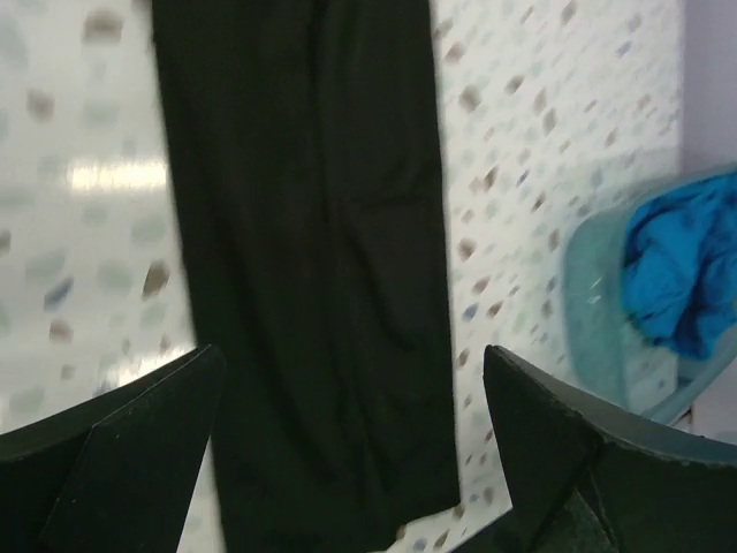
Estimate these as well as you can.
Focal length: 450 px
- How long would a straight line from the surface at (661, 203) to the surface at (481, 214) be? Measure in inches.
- The surface at (661, 203) and the surface at (481, 214) sit about 10.8 inches from each other.
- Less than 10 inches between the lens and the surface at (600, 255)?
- nope
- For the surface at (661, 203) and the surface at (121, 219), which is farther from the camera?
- Looking at the surface at (661, 203) and the surface at (121, 219), the one further back is the surface at (661, 203).
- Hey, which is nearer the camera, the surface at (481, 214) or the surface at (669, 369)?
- Out of the surface at (481, 214) and the surface at (669, 369), closest to the camera is the surface at (481, 214).
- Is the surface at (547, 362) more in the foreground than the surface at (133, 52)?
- nope
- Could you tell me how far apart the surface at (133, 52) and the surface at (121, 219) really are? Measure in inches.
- The segment joining the surface at (133, 52) and the surface at (121, 219) has a length of 3.5 inches.
